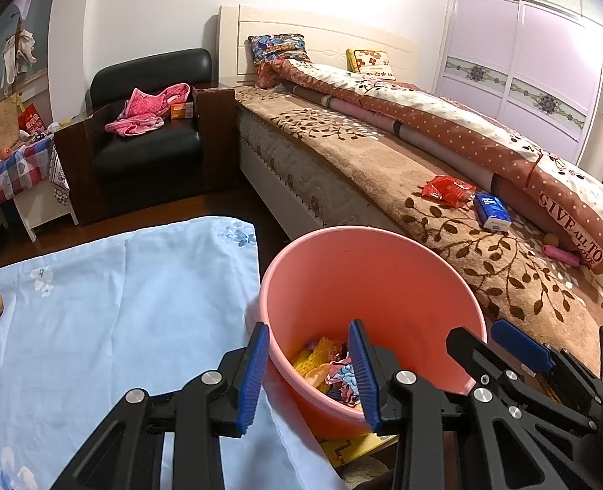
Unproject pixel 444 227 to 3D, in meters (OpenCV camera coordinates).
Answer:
(0.230, -0.031, 0.380)

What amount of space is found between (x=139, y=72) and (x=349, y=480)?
6.681ft

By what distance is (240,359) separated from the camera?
0.089 metres

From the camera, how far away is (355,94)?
2.644ft

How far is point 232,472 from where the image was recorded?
0.130 metres

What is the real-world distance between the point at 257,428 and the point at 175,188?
1267 mm

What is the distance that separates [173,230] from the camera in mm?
306

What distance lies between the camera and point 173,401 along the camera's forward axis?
67mm

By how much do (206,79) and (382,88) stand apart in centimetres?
119.8

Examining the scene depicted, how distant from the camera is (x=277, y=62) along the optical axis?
4.021ft

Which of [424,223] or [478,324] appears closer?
[478,324]

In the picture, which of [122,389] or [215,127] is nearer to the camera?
[122,389]

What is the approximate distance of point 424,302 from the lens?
30.1 cm

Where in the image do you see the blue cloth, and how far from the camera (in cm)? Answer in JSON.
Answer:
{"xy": [106, 321], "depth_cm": 21.2}

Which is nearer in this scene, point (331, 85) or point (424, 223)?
point (424, 223)

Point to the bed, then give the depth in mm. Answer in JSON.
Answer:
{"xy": [393, 184], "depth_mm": 472}

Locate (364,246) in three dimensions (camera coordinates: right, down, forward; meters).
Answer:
(0.075, 0.001, 0.312)

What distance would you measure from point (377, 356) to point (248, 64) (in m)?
1.879

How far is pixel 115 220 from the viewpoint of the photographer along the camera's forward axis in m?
1.106
